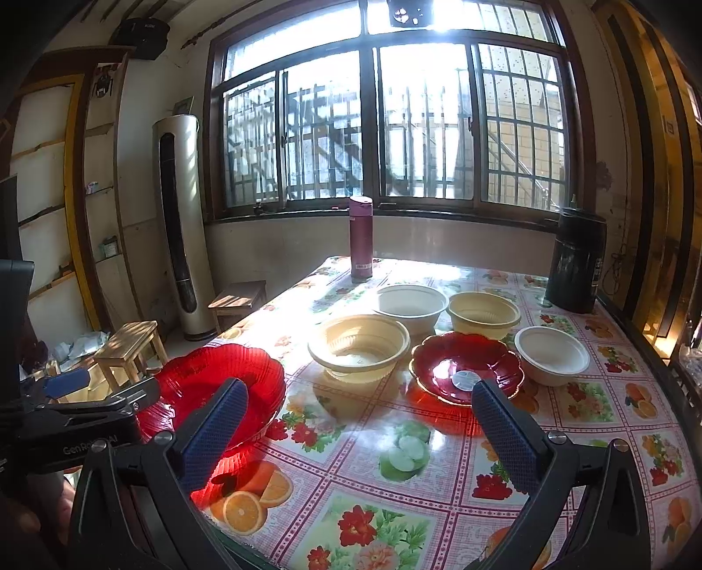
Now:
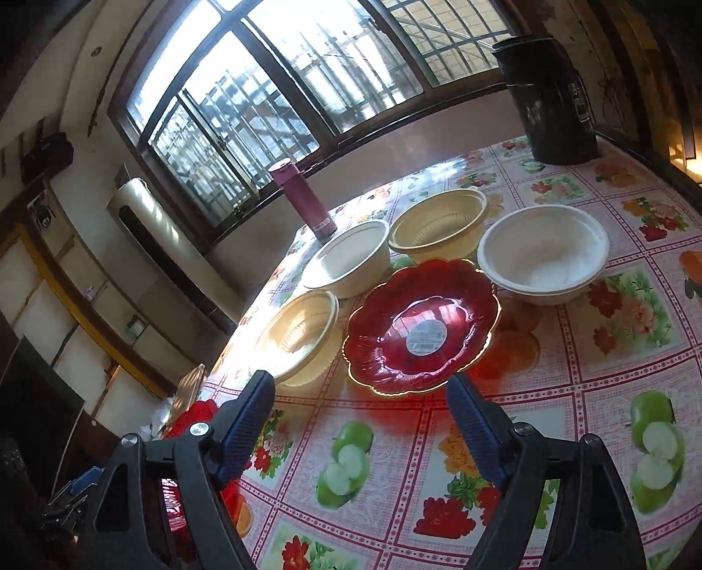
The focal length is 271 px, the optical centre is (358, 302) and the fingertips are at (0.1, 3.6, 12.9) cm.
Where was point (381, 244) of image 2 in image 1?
[444, 308]
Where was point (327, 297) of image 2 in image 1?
[397, 326]
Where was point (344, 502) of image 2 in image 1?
[410, 476]
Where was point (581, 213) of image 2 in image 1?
[576, 341]
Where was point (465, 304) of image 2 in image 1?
[496, 368]
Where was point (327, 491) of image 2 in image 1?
[391, 468]
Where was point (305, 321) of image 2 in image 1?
[356, 335]
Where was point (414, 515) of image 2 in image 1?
[471, 485]
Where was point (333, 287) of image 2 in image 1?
[401, 321]
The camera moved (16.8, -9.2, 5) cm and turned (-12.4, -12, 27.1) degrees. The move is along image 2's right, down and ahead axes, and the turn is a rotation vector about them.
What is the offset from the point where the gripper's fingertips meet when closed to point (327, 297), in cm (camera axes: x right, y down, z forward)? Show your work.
Same point in image 1: (397, 326)
Lens distortion: small
With the camera's turn undone = (397, 326) rotated by (12.4, 12, -27.1) degrees = (450, 233)
Shift in x = 450 - 327 = 123 px
Pixels from centre = 450 - 358 = 92 px
Depth = (focal length * move right - pixels from centre * move ahead) / shift = (271 * 16.8 - 92 * 5) / 123 = (4552.8 - 460) / 123 = 4092.8 / 123 = 33.3 cm
Right of the camera = (x - centre x) * depth / focal length = (327 - 358) * 33.3 / 271 = -3.8 cm
Down from the camera = (y - centre y) * depth / focal length = (297 - 302) * 33.3 / 271 = -0.6 cm
From the fingertips = (right, down, depth) - fingertips = (-3.8, -0.6, 33.3) - (0.1, 3.6, 12.9) = (-3.9, -4.2, 20.4) cm
Between the fingers? no
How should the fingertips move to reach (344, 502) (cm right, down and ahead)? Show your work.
Same point in image 1: (410, 476)
Lens distortion: too large to triangulate
Depth ~ 17.5 cm
Right of the camera ~ -1.1 cm
Down from the camera ~ 16.3 cm
From the fingertips = (right, down, depth) - fingertips = (-1.1, 16.3, 17.5) - (0.1, 3.6, 12.9) = (-1.2, 12.7, 4.6) cm
Between the fingers? no
